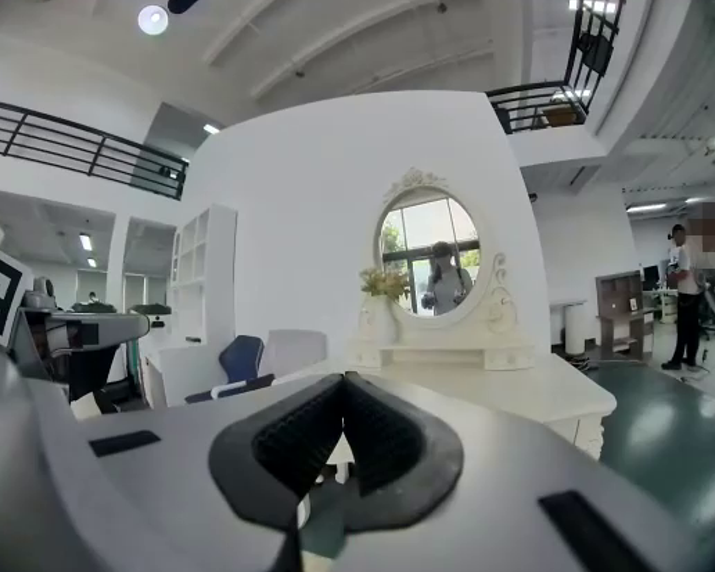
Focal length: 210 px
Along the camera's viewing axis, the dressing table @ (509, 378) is 55 cm out.
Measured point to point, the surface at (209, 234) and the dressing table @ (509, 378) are 196 cm apart.
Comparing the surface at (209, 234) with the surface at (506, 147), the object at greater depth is the surface at (209, 234).
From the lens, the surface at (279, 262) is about 130 cm away.
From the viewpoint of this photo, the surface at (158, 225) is 235 cm away.
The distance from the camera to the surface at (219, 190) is 187 cm.
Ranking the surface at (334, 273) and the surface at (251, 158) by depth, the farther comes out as the surface at (251, 158).
